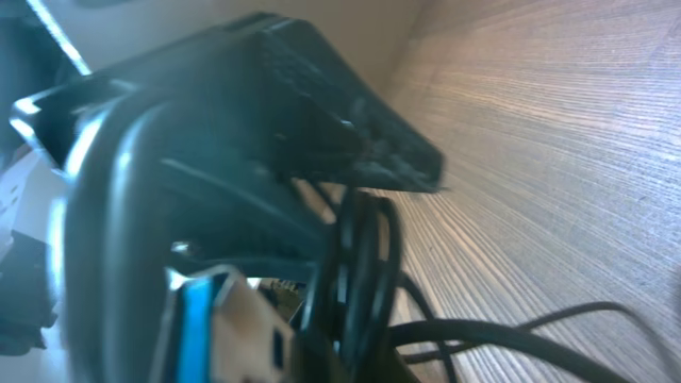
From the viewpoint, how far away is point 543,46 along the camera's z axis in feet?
1.209

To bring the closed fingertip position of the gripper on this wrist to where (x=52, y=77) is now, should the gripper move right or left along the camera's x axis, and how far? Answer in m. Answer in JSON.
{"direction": "left", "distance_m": 0.119}

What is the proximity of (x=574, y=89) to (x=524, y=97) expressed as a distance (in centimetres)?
6.0

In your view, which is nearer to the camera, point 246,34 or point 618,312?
point 246,34

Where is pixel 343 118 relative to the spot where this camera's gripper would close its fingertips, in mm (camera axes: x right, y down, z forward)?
(2, -58, 19)

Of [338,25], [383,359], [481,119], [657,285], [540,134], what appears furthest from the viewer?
[338,25]

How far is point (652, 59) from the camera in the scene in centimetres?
25.3

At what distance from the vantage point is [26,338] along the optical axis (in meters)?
0.314

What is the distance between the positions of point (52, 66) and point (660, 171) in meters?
0.339

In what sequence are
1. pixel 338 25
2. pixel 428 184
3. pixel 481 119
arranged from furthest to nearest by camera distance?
pixel 338 25 → pixel 481 119 → pixel 428 184

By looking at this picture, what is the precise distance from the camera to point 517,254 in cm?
30.0

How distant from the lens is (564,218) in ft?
0.892

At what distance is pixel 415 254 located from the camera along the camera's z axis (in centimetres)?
45.1

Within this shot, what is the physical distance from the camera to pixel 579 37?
1.067ft

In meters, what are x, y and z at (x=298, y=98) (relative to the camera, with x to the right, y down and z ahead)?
(-0.013, -0.032, 0.120)

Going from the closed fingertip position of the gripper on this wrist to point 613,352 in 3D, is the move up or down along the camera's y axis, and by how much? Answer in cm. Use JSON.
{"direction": "down", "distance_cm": 6.4}

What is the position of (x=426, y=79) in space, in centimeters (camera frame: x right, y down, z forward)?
(16.2, -20.3, 62.8)

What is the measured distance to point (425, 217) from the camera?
462 millimetres

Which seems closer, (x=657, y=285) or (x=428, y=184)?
(x=428, y=184)

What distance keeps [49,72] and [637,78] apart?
367mm

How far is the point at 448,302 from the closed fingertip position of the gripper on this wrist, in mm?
302

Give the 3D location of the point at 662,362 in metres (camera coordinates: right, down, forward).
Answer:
(0.178, 0.094, 0.187)

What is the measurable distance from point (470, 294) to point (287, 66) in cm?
30.1

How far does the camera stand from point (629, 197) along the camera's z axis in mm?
232

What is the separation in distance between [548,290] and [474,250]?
0.095m

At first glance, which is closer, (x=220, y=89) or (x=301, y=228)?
(x=301, y=228)

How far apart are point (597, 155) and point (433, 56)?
1.411 feet
